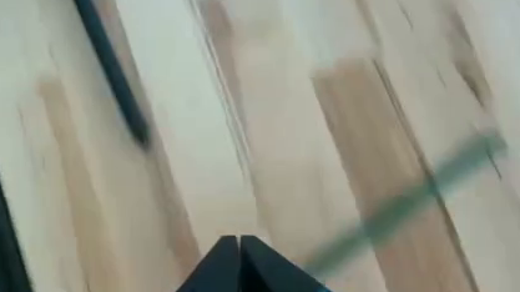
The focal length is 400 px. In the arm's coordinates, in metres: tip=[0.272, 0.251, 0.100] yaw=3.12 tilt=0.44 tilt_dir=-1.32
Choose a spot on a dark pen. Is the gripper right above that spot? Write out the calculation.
Dark pen: at (102, 50)
Spot straight below the gripper: (248, 230)
Offset right in the image ≈ -0.079 m
Offset up in the image ≈ 0.098 m
Image right, in the arm's axes = (cos(yaw), sin(yaw)) = (cos(3.12), sin(3.12)) = (-1.000, 0.022)
Image up, in the arm's axes = (-sin(yaw), cos(yaw)) = (-0.022, -1.000)
Move = offset right × image right + offset up × image up = -0.079 × (-1.000, 0.022) + 0.098 × (-0.022, -1.000) = (0.077, -0.100) m
Target = tip + move = (0.272, 0.251) + (0.077, -0.100) = (0.349, 0.151) m
Length of the move = √(0.077² + (-0.100)²) = 0.126 m
Lined up (within 0.02 m)? 0.126 ≥ 0.02, so no
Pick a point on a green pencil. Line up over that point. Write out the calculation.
Green pencil: at (409, 207)
Spot straight below the gripper: (248, 230)
Offset right in the image ≈ 0.084 m
Offset up in the image ≈ 0.013 m
Image right, in the arm's axes = (cos(yaw), sin(yaw)) = (cos(3.12), sin(3.12)) = (-1.000, 0.022)
Image up, in the arm's axes = (-sin(yaw), cos(yaw)) = (-0.022, -1.000)
Move = offset right × image right + offset up × image up = 0.084 × (-1.000, 0.022) + 0.013 × (-0.022, -1.000) = (-0.084, -0.011) m
Target = tip + move = (0.272, 0.251) + (-0.084, -0.011) = (0.188, 0.240) m
Length of the move = √((-0.084)² + (-0.011)²) = 0.085 m
Lined up before moving (within 0.02 m)? 0.085 ≥ 0.02, so no
